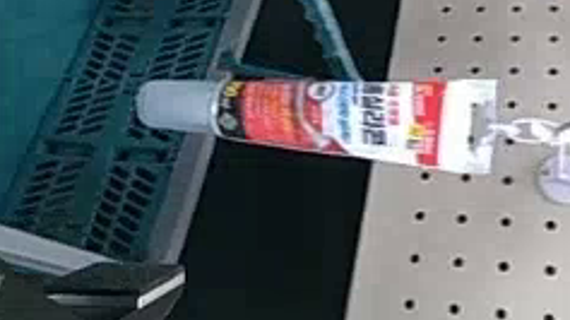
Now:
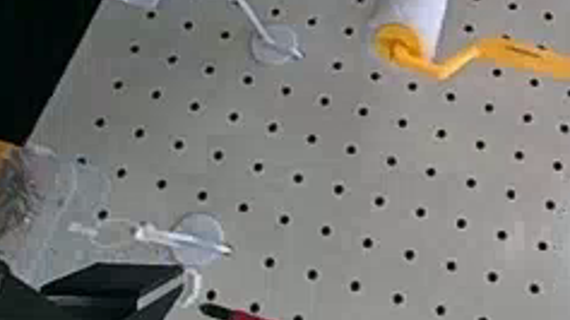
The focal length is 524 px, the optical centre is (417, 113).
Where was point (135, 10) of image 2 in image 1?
[410, 175]
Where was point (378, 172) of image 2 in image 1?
out of view
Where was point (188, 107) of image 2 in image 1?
[498, 268]
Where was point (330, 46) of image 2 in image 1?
out of view
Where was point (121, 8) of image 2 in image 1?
[396, 175]
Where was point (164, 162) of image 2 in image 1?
out of view
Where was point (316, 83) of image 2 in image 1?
out of view
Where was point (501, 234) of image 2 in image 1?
out of view
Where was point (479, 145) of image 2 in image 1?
out of view
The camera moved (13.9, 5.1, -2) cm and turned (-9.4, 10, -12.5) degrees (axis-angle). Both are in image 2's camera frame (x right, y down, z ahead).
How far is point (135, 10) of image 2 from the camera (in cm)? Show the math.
In image 1: (410, 175)
Lens distortion: small
Corrected for the turn = (410, 175) rotated by (9.4, -10, 12.5) degrees = (314, 76)
Parallax in x = 314 - 135 = 179 px
Pixels from centre = 314 - 417 = -103 px
Depth = (focal length * move right - pixels from centre * move ahead) / parallax = (524 * 13.9 - (-103) * (-2)) / 179 = (7283.6 - 206) / 179 = 7077.6 / 179 = 39.5 cm
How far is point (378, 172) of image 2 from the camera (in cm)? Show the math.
In image 1: out of view, so can't triangulate
Depth ~ 37.0 cm
